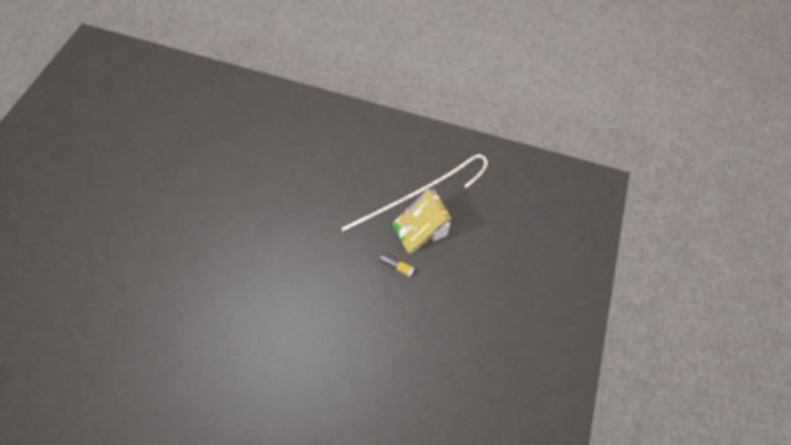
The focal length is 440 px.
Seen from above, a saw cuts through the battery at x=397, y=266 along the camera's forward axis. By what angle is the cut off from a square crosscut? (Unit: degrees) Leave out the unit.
28
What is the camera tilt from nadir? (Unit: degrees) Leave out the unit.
23
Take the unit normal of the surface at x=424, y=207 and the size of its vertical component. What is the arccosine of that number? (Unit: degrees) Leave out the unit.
51
